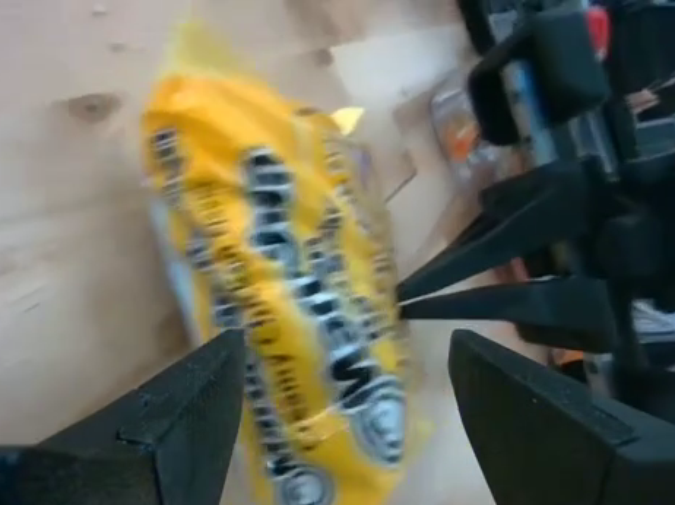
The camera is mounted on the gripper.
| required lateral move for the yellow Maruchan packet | left |
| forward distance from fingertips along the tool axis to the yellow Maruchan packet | 1.8cm |
